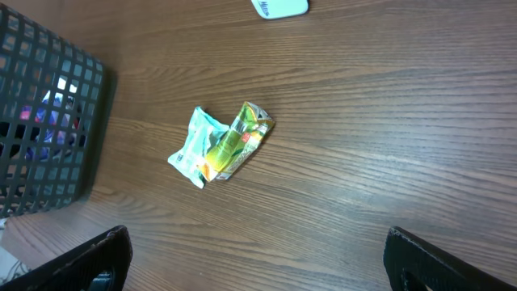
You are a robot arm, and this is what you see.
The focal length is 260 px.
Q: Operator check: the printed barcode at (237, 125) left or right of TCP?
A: left
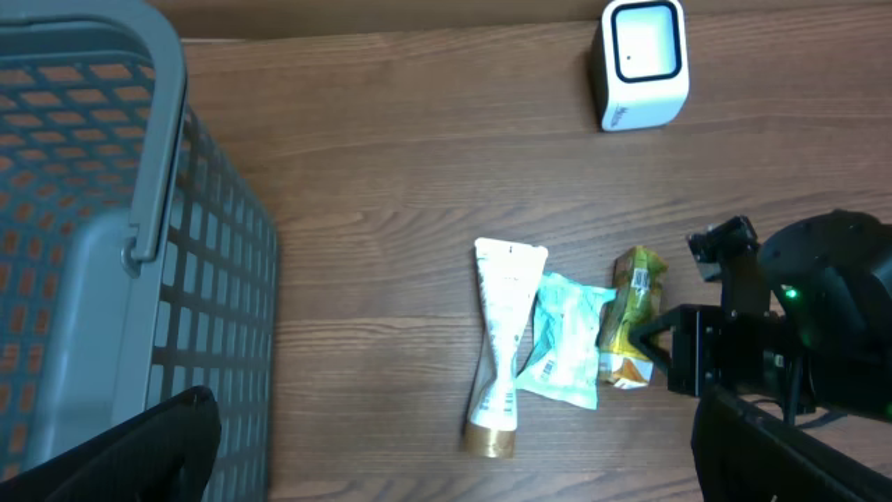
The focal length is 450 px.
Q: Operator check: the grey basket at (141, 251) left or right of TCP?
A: left
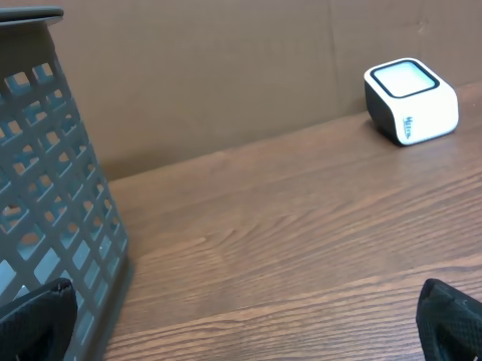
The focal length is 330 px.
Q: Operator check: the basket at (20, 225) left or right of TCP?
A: left
